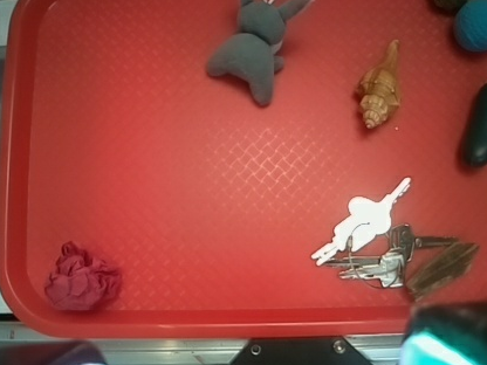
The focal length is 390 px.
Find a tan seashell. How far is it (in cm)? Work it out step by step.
Location: (379, 85)
Edges: (358, 85), (397, 84)
Span in the image = sqrt((397 - 358)^2 + (85 - 84)^2) = 39 px
Real span: about 2.8 cm
Depth = focal length * real span / span in the image = 390 * 2.8 / 39 = 28.0 cm
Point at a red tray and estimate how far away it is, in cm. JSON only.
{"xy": [260, 234], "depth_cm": 30.0}
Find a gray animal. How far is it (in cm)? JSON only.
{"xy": [253, 38], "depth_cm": 28.1}
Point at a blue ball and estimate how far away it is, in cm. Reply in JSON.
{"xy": [480, 23], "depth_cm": 29.1}
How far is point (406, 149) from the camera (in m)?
0.31
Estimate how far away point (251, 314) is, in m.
0.29
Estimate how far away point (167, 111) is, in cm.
30.7
